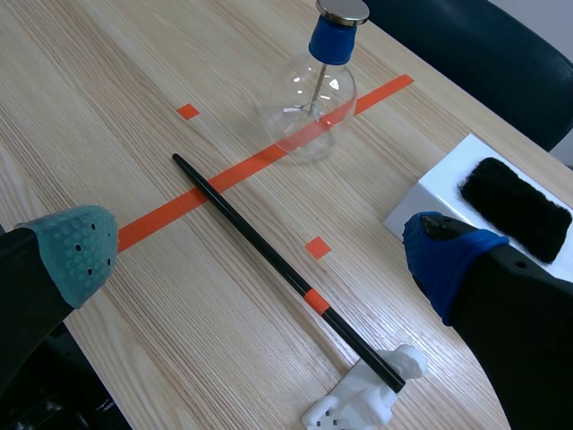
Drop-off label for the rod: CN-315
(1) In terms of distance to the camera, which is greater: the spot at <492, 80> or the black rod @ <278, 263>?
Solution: I'd go with the spot at <492, 80>.
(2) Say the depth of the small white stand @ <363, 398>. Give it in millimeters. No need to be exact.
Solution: Looks like 233 mm.
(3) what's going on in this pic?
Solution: A gripper with teal and blue fingertips is over a wooden table that has a black rod in a white holder, a clear round glass vessel, a white box with a fuzzy black pad, and orange tape marks.
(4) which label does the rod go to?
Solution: The rod goes to CN-315.
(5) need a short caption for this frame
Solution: Wrist view of a black rod and a round glass vessel on a taped wooden table.
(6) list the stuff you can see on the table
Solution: Black rod, white holder, clear glass vessel with a blue collar, white box with a fuzzy black pad, and orange tape.
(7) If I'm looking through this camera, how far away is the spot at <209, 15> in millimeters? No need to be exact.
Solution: Estimated at 507 mm.
